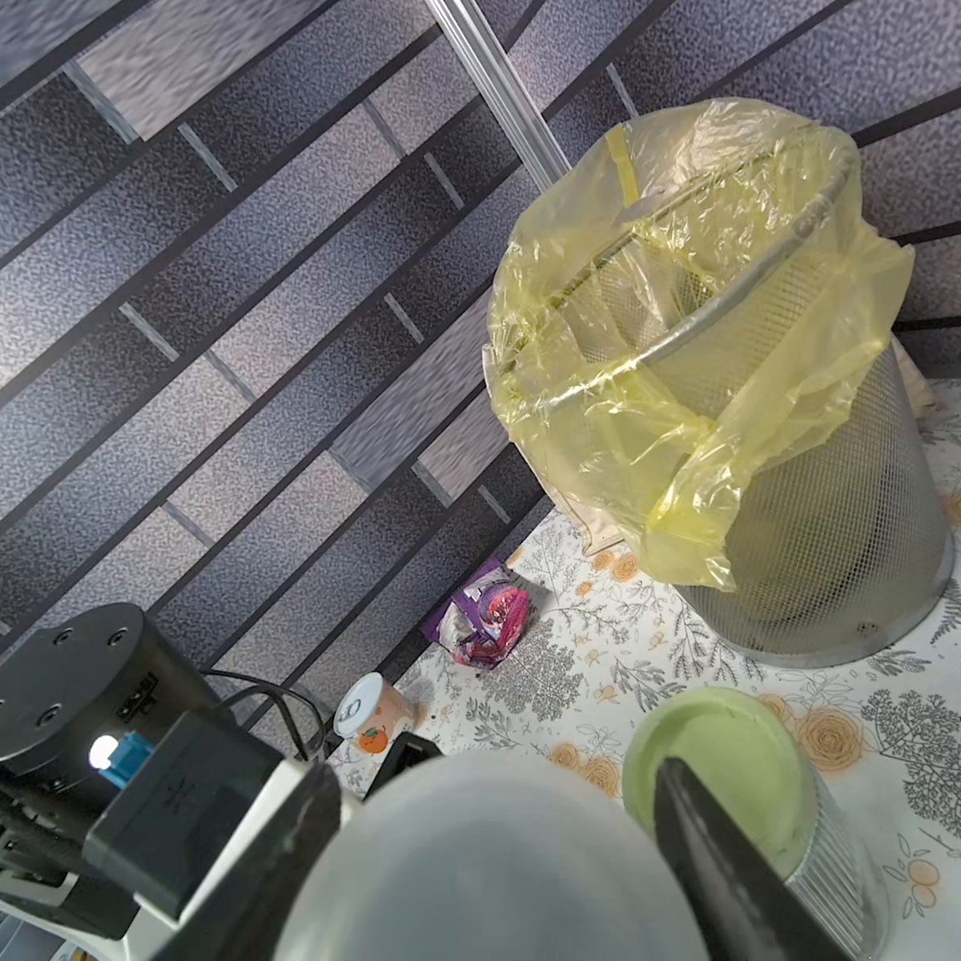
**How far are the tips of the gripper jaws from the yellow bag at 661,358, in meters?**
About 0.205 meters.

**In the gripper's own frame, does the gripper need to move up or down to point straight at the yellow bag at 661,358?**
Up.

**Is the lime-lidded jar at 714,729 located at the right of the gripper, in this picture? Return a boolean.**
True

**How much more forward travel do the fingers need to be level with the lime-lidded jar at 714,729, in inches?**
About 4.6 inches.

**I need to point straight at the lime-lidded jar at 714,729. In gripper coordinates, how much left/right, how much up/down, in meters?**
Right 0.105 meters; down 0.122 meters.

